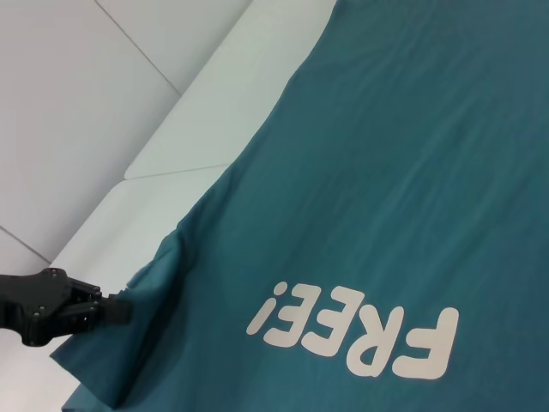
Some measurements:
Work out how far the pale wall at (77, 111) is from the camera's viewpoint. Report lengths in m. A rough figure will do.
0.87 m
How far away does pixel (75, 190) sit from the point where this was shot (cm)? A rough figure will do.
87 cm
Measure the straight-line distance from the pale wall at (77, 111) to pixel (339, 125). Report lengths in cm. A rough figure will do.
52 cm
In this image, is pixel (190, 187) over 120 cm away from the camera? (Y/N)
N
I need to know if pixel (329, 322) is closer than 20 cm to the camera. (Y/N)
N
